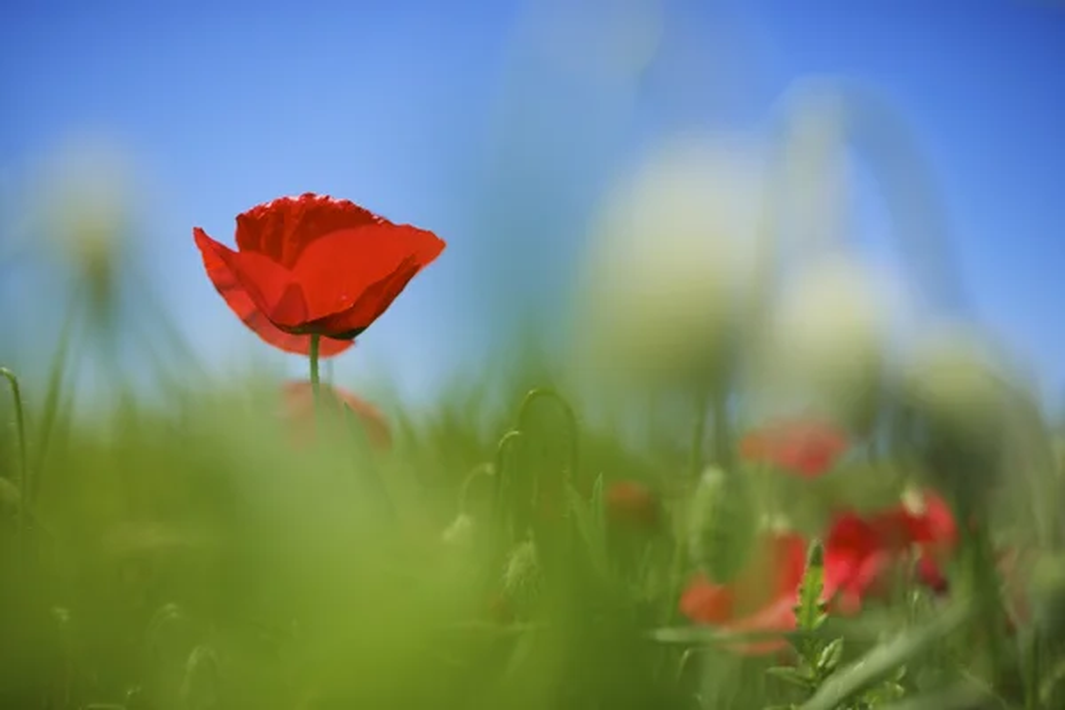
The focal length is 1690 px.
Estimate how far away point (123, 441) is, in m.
0.442
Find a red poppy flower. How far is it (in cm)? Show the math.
Pixel: (315, 270)
Edge pixels: (210, 277), (439, 254)
Size in the image = √((439 - 210)² + (277 - 254)²) = 230 px
Physical size ≈ 6.2 cm
Depth = focal length · physical size / size in the image = 1690 · 6.2 / 230 = 45.6 cm
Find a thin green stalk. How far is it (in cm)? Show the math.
Pixel: (54, 394)
Edge pixels: (31, 501), (77, 290)
Size in the image = √((77 - 31)² + (501 - 290)²) = 216 px
Physical size ≈ 5.7 cm
Depth = focal length · physical size / size in the image = 1690 · 5.7 / 216 = 44.6 cm
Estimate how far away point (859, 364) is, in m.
0.602
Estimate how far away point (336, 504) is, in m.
0.284
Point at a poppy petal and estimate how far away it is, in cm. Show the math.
Pixel: (251, 307)
Edge pixels: (194, 236), (325, 357)
Size in the image = √((325 - 194)² + (357 - 236)²) = 178 px
Physical size ≈ 5.1 cm
Depth = focal length · physical size / size in the image = 1690 · 5.1 / 178 = 48.4 cm
